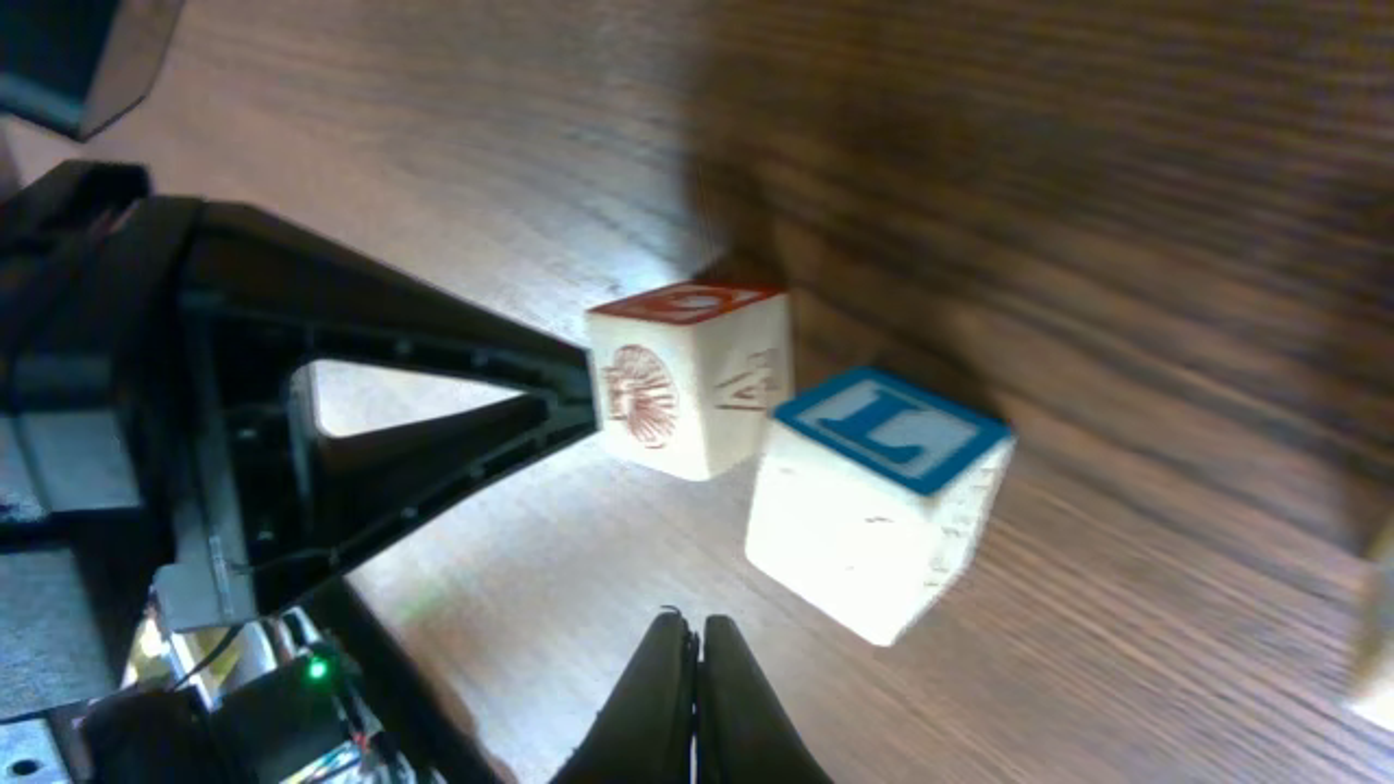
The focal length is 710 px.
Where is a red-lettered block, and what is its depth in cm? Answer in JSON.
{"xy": [689, 340], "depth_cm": 12.4}
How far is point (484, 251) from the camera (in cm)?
21.9
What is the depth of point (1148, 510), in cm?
10.7
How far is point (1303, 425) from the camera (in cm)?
9.1
